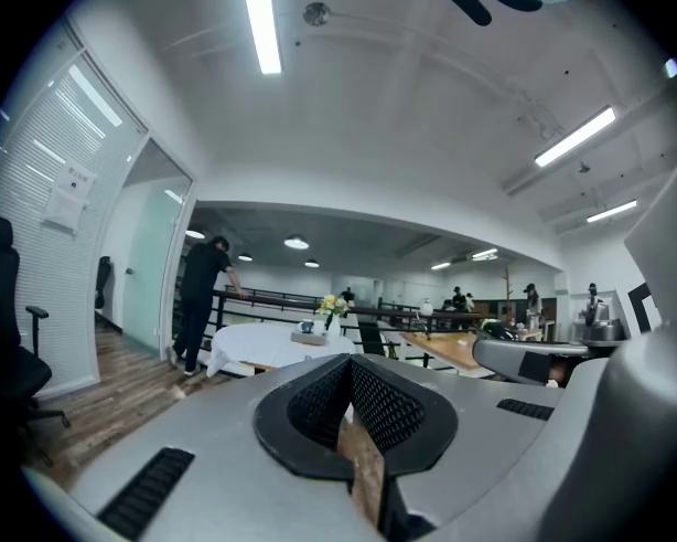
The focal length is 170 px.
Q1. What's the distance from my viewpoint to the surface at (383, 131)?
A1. I'd estimate 6.7 ft.

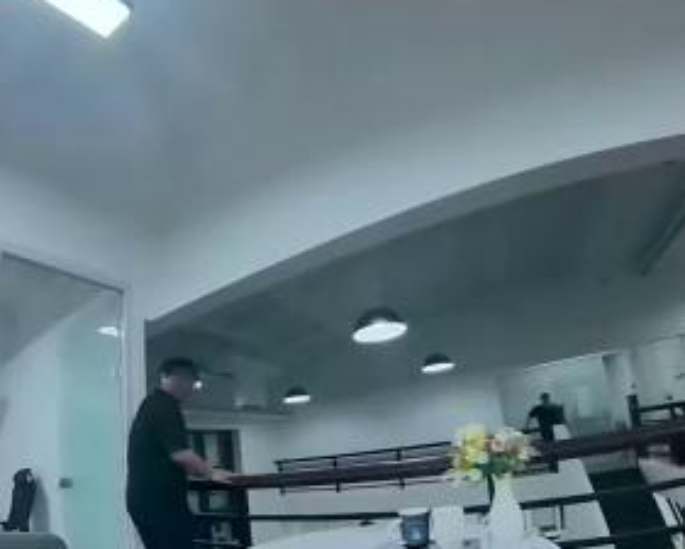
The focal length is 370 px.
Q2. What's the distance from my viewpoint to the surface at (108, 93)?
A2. I'd estimate 6.5 ft.

